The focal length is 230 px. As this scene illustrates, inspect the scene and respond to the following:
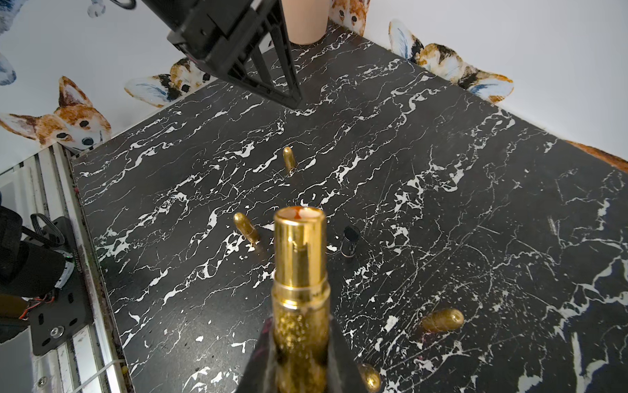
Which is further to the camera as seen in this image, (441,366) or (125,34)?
(125,34)

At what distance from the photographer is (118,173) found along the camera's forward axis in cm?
42.9

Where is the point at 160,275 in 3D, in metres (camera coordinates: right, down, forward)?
(-0.227, 0.109, 0.331)

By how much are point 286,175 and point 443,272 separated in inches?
10.60

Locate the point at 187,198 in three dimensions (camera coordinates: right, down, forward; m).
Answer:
(-0.221, 0.004, 0.393)

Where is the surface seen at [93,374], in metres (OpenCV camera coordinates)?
(-0.276, 0.208, 0.276)

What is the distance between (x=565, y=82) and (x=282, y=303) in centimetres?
55.9

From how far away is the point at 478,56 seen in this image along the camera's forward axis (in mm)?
461

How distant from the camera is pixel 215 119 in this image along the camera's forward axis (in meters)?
0.48

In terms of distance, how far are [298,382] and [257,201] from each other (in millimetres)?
324

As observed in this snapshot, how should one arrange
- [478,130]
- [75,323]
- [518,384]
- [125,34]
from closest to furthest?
[518,384] → [75,323] → [478,130] → [125,34]

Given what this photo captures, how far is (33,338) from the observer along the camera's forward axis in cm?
29.0

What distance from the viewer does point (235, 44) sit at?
5.96 inches

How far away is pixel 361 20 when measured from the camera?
607mm

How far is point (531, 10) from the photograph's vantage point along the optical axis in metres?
0.38

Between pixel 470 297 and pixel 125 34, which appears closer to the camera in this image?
pixel 470 297

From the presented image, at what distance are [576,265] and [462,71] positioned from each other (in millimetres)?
373

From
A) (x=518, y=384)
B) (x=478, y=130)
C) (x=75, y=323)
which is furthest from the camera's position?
(x=478, y=130)

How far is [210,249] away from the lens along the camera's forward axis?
0.35 meters

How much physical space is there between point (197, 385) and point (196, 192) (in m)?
0.26

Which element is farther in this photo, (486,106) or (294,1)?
(294,1)

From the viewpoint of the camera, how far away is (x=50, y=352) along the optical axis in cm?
28.9

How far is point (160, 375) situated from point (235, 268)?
141 millimetres
